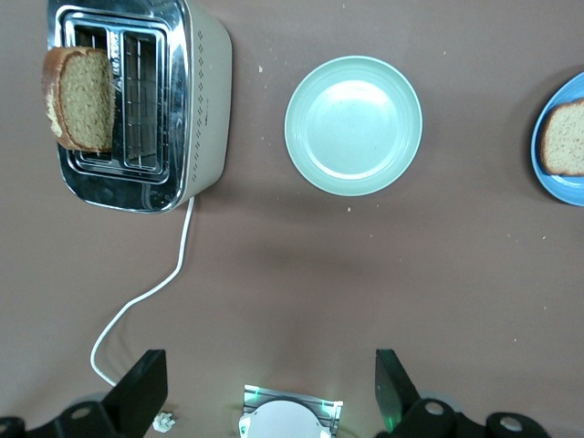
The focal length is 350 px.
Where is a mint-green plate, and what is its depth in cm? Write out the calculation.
Location: (353, 116)
Endpoints: (353, 57), (353, 195)
Apparent span = 195 - 57 = 138 px
Real span: about 19.8 cm
Depth = focal length * real span / apparent span = 350 * 19.8 / 138 = 50.2 cm
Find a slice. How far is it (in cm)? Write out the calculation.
Location: (78, 75)
Endpoints: (76, 46), (80, 150)
Apparent span = sqrt((80 - 76)^2 + (150 - 46)^2) = 104 px
Real span: about 10.0 cm
Depth = focal length * real span / apparent span = 350 * 10.0 / 104 = 33.7 cm
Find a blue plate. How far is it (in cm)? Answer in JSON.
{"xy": [567, 189], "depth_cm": 52.3}
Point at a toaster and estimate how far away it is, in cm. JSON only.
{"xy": [167, 47], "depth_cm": 35.7}
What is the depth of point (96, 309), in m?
0.68
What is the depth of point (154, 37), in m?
0.36
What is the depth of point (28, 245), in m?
0.65
